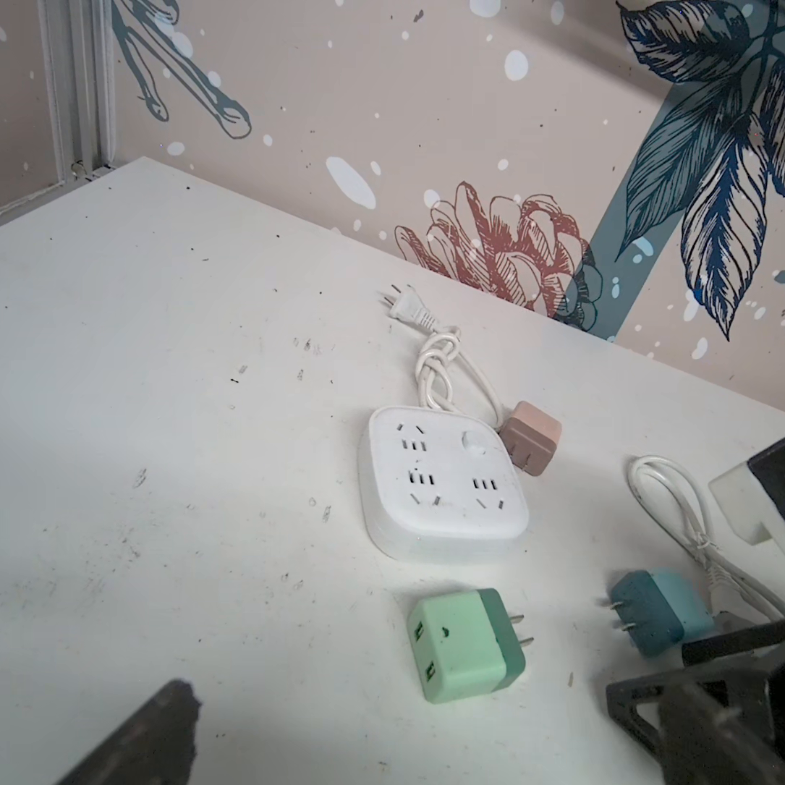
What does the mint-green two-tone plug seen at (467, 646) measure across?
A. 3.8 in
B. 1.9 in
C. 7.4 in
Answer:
B
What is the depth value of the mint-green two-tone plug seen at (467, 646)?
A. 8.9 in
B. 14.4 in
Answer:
A
